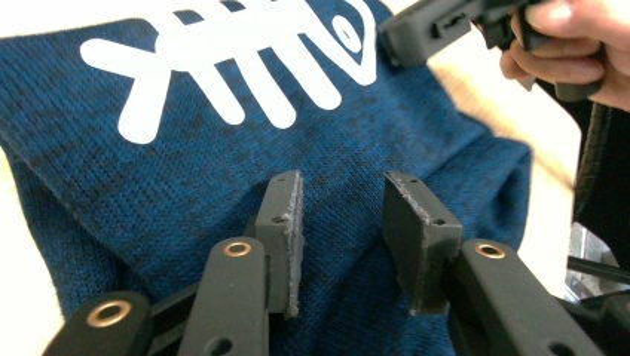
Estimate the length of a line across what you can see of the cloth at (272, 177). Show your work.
True size ≈ 22.2 cm
Edges: (15, 177), (528, 177)
Size in the image = 528 - 15 = 513 px
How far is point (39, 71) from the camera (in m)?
0.076
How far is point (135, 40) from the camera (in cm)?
9.1
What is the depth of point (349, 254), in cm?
10.5
